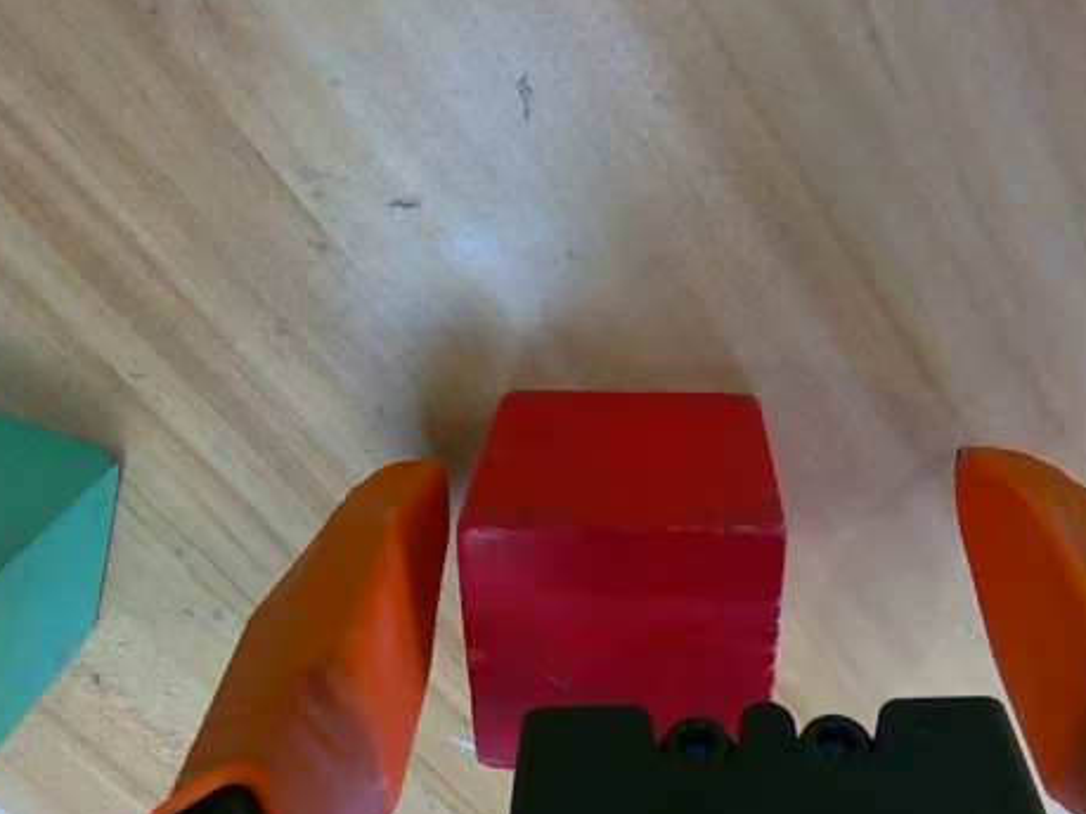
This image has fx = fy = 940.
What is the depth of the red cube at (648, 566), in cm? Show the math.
True size ≈ 3.9 cm
Endpoints: (459, 586), (784, 553)
Apparent size = √((784 − 459)² + (586 − 553)²) = 327 px
Distance from the camera = focal length × true size ÷ apparent size = 940 × 3.9 ÷ 327 = 11.2 cm
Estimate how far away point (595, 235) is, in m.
0.136
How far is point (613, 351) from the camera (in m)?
0.144
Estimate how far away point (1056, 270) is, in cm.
13.7
